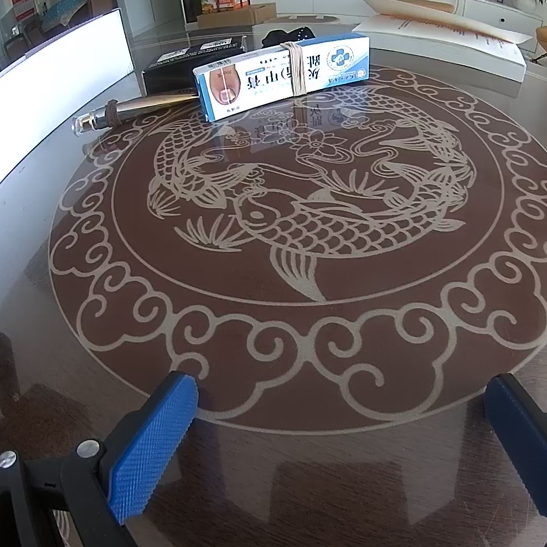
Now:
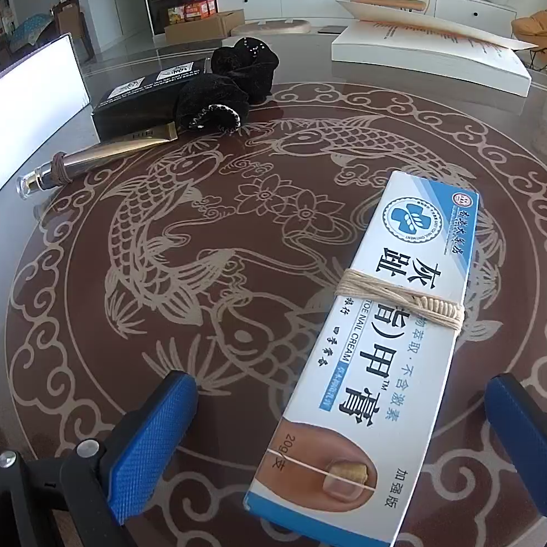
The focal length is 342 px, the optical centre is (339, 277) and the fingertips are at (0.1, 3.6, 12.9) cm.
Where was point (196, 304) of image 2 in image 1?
[223, 196]
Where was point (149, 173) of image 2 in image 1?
[191, 117]
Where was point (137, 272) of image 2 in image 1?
[177, 178]
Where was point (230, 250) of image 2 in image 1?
[254, 164]
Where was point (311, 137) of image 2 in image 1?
[326, 97]
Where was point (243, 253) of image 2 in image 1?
[264, 166]
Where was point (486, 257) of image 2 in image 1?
[457, 180]
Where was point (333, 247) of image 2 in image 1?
[333, 164]
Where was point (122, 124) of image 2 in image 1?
[168, 83]
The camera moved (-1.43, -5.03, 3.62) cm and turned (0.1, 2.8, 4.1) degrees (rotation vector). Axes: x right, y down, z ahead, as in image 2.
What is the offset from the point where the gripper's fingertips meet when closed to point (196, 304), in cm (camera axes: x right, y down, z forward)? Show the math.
Same point in image 1: (223, 196)
Lens distortion: too large to triangulate
Depth ≈ 13.5 cm
Right of the camera ≈ -6.0 cm
Down from the camera ≈ 1.1 cm
From the fingertips = (right, down, depth) - fingertips = (-6.0, 1.1, 13.5) - (0.1, 3.6, 12.9) = (-6.1, -2.5, 0.6) cm
Is that point where the fingertips would close? no
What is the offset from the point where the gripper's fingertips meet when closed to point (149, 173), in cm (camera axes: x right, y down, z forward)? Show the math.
Same point in image 1: (191, 117)
Lens distortion: too large to triangulate
Depth ≈ 19.3 cm
Right of the camera ≈ -12.6 cm
Down from the camera ≈ -6.9 cm
From the fingertips = (right, down, depth) - fingertips = (-12.6, -6.9, 19.3) - (0.1, 3.6, 12.9) = (-12.7, -10.5, 6.4) cm
Is that point where the fingertips would close? no
